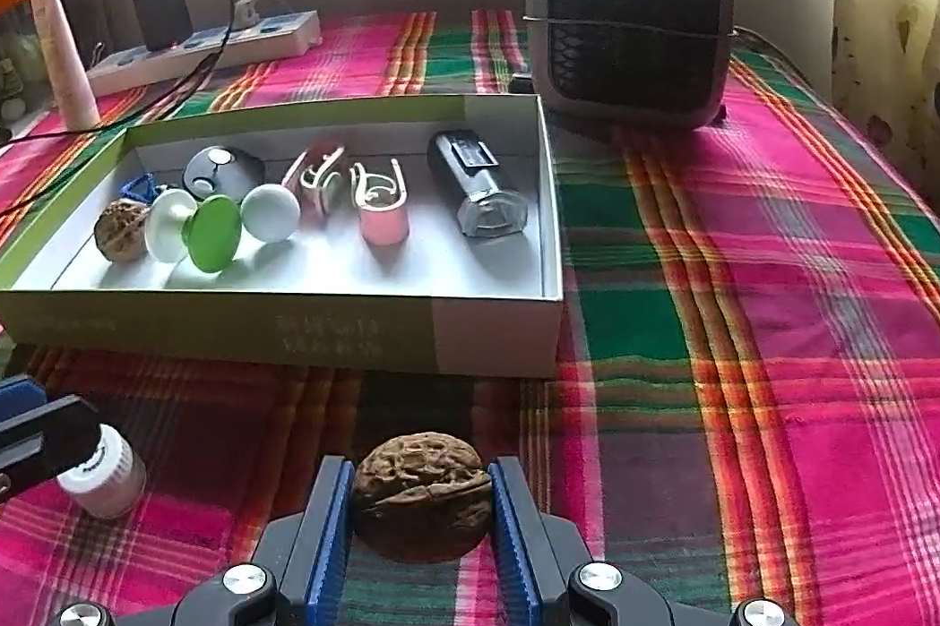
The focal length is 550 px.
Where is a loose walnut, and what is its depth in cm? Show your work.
Position in the image: (421, 496)
Edge pixels: (354, 497), (491, 497)
Size in pixels = 491 - 354 = 137 px
Physical size ~ 2.8 cm
Depth = focal length * physical size / size in pixels = 550 * 2.8 / 137 = 11.2 cm
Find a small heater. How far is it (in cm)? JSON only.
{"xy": [630, 21], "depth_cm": 24.1}
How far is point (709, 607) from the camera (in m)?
0.119
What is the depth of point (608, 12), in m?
0.242
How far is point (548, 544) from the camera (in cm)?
8.6
